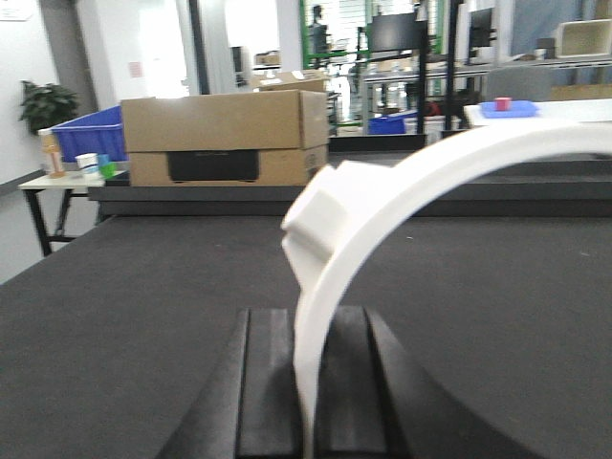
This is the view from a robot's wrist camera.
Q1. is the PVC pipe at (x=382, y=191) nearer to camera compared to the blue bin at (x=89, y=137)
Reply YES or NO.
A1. YES

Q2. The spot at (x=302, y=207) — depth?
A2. approx. 9.3 cm

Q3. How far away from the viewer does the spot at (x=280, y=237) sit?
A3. approx. 98.5 cm

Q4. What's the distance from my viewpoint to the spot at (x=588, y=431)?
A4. approx. 47.8 cm

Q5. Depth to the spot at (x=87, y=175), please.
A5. approx. 171.6 cm

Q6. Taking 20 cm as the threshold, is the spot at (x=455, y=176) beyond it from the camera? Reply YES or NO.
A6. NO

